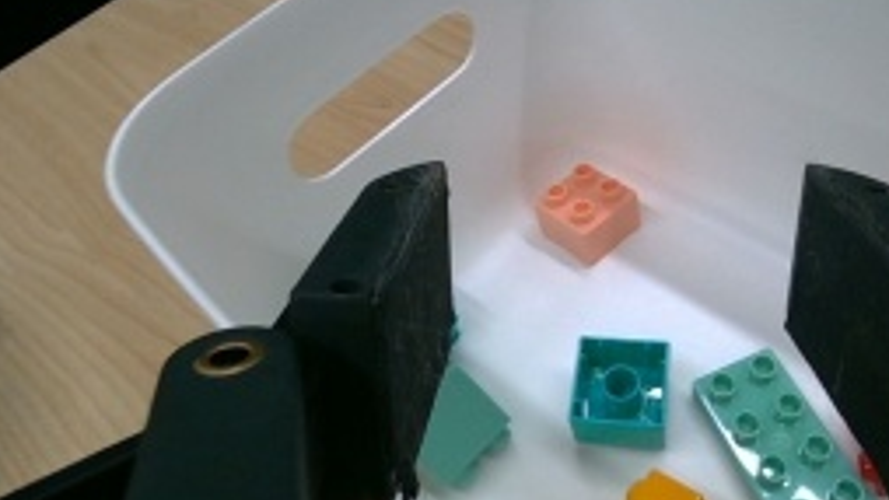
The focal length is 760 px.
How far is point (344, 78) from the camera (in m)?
0.24
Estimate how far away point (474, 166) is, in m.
0.31
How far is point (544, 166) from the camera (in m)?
0.34
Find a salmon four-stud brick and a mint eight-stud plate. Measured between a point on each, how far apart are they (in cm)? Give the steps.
Salmon four-stud brick: at (589, 208), depth ≈ 30.6 cm
Mint eight-stud plate: at (782, 452), depth ≈ 24.7 cm
Difference across the image ≈ 10.0 cm
Depth difference = 30.6 - 24.7 = 5.9 cm
Distance = sqrt(difference across the image^2 + depth difference^2) = sqrt(10.0^2 + 5.9^2) = 11.6 cm
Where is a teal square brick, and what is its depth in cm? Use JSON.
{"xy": [621, 393], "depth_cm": 26.5}
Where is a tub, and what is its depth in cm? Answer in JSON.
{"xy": [869, 8], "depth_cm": 21.5}
